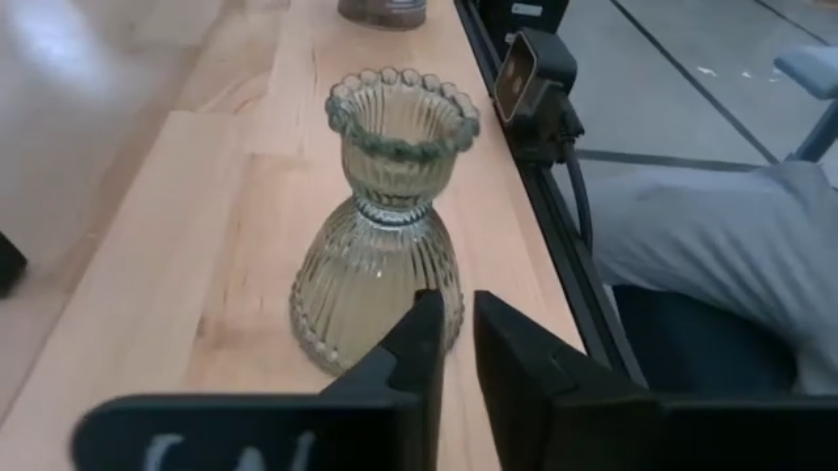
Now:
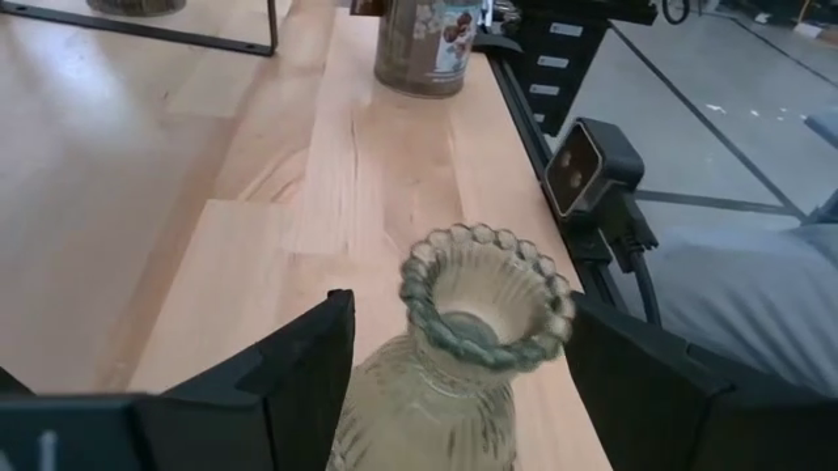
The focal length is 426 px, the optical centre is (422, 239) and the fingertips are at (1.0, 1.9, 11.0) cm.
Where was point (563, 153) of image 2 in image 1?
[508, 64]
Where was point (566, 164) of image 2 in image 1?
[510, 73]
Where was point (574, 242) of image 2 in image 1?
[519, 147]
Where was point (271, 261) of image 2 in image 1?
[231, 160]
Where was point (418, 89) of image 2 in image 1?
[378, 21]
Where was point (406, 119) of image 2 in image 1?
[366, 47]
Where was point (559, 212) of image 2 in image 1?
[504, 119]
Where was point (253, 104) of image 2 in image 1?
[218, 34]
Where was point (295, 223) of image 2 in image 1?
[254, 130]
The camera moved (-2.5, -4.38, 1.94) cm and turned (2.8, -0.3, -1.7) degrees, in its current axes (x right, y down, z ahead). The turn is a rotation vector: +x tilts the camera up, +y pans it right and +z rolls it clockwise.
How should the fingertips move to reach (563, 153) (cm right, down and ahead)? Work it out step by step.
In image 1: (508, 64)
Lens distortion: small
With the camera's turn undone = (508, 64) rotated by (-2.8, 0.3, 1.7) degrees = (513, 90)
Parallax in y = 90 - 153 = -63 px
Pixels from centre = 90 - 239 = -149 px
Depth = (focal length * move down - pixels from centre * move ahead) / parallax = (426 * (-4.38) - (-149) * 1.94) / (-63) = (-1865.88 - (-289.06)) / (-63) = -1576.82 / (-63) = 25.0 cm
Right of the camera = (x - centre x) * depth / focal length = (563 - 422) * 25.0 / 426 = 8.3 cm
Down from the camera = (y - centre y) * depth / focal length = (153 - 239) * 25.0 / 426 = -5.0 cm
Offset = (right, down, depth) - fingertips = (8.3, -5.0, 25.0) - (1.0, 1.9, 11.0) = (7.3, -6.9, 14.0) cm
Would closing now pinch that exact spot? no
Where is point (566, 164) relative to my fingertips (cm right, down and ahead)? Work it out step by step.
In image 1: (510, 73)
Lens distortion: small
With the camera's turn undone = (510, 73) rotated by (-2.8, 0.3, 1.7) degrees = (515, 99)
Parallax in y = 99 - 164 = -65 px
Pixels from centre = 99 - 239 = -140 px
Depth = (focal length * move down - pixels from centre * move ahead) / parallax = (426 * (-4.38) - (-140) * 1.94) / (-65) = (-1865.88 - (-271.6)) / (-65) = -1594.28 / (-65) = 24.5 cm
Right of the camera = (x - centre x) * depth / focal length = (566 - 422) * 24.5 / 426 = 8.3 cm
Down from the camera = (y - centre y) * depth / focal length = (164 - 239) * 24.5 / 426 = -4.3 cm
Offset = (right, down, depth) - fingertips = (8.3, -4.3, 24.5) - (1.0, 1.9, 11.0) = (7.3, -6.2, 13.5) cm
Would closing now pinch that exact spot? no
